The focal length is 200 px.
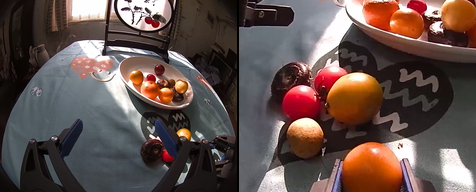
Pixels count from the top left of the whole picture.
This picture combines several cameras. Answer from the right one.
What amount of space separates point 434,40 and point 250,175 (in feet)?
0.682

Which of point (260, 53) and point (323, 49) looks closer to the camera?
point (323, 49)

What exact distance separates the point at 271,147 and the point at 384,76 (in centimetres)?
12.1

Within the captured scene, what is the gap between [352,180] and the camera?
99 millimetres

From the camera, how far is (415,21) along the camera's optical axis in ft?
0.621

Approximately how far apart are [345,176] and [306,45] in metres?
0.192

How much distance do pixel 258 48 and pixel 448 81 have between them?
261mm

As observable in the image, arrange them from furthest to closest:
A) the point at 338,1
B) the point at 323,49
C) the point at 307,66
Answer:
1. the point at 338,1
2. the point at 323,49
3. the point at 307,66

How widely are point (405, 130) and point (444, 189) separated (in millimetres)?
54

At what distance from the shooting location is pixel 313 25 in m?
0.287

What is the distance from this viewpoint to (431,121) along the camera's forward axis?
0.147 metres

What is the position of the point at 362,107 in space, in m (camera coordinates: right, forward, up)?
(0.003, 0.135, -0.008)

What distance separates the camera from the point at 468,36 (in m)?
0.181

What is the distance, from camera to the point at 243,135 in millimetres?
161

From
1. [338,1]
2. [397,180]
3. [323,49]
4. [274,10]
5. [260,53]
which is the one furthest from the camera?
[338,1]

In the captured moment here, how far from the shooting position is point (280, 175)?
0.130m

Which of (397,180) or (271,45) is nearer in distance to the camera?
(397,180)

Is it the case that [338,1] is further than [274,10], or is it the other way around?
[338,1]

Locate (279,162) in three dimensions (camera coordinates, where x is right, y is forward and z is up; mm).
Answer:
(-60, 137, -49)

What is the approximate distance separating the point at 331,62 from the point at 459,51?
0.128 metres

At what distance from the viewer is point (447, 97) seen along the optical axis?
15.8 centimetres

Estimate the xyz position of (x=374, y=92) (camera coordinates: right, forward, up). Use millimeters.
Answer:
(11, 138, 2)

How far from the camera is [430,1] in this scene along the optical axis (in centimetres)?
30.6
